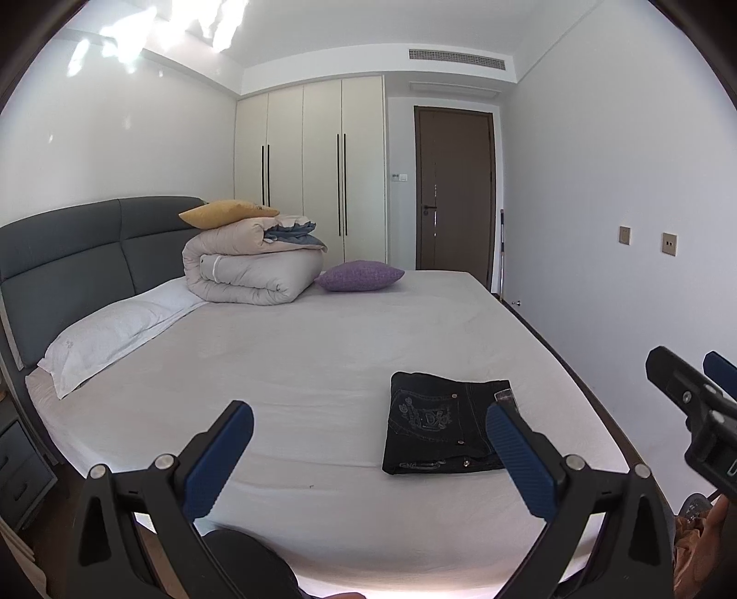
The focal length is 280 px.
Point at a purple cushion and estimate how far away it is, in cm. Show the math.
Pixel: (359, 275)
Edge pixels: (318, 276), (402, 276)
Size in the image = 402 - 318 = 84 px
Physical size ≈ 45.2 cm
Depth = focal length × physical size / size in the image = 280 × 45.2 / 84 = 150.7 cm
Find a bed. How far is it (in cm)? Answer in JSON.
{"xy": [300, 360], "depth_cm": 83.3}
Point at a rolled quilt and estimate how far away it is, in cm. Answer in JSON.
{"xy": [249, 272], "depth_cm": 130.4}
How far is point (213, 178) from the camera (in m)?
2.447
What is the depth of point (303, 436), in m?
0.522
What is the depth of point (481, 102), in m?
2.786
